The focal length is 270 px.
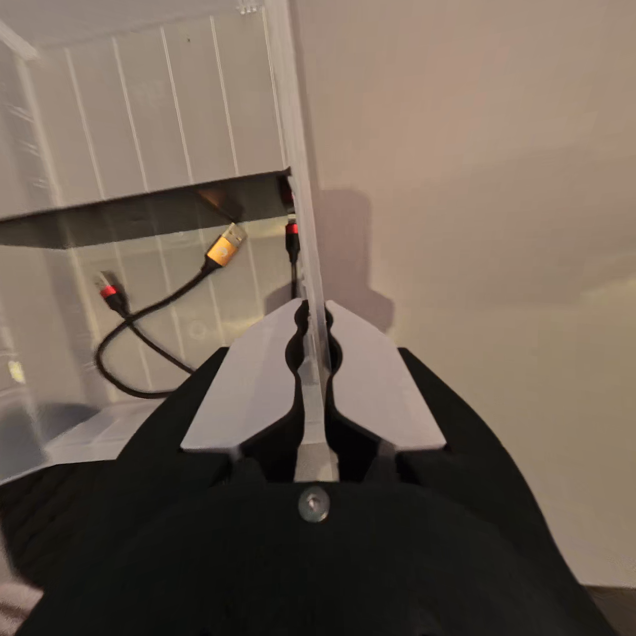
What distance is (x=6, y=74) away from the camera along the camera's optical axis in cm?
18.1

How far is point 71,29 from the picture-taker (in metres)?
0.179

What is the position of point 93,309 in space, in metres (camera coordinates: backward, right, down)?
(-0.215, -0.181, -0.007)

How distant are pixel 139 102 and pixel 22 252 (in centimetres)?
13.0

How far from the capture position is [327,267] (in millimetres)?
198

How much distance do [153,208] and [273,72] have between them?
0.402 ft

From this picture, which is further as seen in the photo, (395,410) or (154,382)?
(154,382)

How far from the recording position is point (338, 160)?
0.186 meters

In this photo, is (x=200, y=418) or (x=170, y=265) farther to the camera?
(x=170, y=265)

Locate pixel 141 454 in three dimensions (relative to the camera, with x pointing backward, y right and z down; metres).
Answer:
(-0.062, -0.041, 0.032)

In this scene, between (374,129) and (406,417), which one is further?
(374,129)

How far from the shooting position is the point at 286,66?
12.0 centimetres

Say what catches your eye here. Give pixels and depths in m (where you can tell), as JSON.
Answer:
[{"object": "orange-plug cable", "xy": [225, 249]}, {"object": "dark divider", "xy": [137, 213], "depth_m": 0.155}]

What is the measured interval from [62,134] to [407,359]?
0.925ft

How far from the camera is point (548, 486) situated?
0.215m

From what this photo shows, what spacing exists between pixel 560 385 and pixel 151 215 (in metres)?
0.307

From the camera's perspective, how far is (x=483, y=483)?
0.057 m

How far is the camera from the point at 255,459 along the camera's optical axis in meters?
0.066
